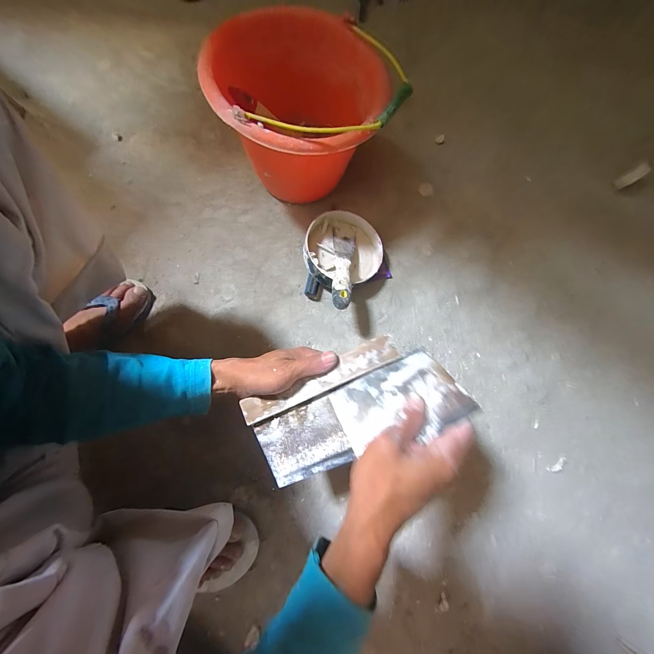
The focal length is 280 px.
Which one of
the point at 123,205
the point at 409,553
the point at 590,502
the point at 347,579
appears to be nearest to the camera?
the point at 347,579

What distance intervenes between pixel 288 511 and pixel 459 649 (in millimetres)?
315

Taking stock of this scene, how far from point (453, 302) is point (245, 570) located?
1.862ft

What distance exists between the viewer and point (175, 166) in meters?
0.60

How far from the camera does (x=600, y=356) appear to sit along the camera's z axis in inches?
20.89

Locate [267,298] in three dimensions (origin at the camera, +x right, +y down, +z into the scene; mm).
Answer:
(-116, -56, 541)

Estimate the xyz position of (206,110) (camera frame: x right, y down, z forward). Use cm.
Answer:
(-28.8, -51.5, 66.1)

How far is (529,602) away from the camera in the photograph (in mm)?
436

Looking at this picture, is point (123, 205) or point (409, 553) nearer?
point (409, 553)

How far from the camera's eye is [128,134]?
0.62 meters

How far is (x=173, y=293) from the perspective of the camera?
0.54 m

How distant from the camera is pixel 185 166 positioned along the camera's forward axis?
0.60m

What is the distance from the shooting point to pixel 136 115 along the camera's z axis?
68.3 cm

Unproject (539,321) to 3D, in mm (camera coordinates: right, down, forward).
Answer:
(411, -11, 538)

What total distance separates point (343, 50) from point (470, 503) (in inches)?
31.11

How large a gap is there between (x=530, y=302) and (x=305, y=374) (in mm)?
502

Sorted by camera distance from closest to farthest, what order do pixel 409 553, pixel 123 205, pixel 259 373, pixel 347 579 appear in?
pixel 347 579
pixel 259 373
pixel 409 553
pixel 123 205

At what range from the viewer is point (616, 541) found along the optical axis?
1.532ft

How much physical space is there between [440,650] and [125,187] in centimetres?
100.9

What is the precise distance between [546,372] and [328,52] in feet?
2.27

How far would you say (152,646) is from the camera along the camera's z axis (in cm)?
15.0

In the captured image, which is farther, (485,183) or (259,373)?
(485,183)
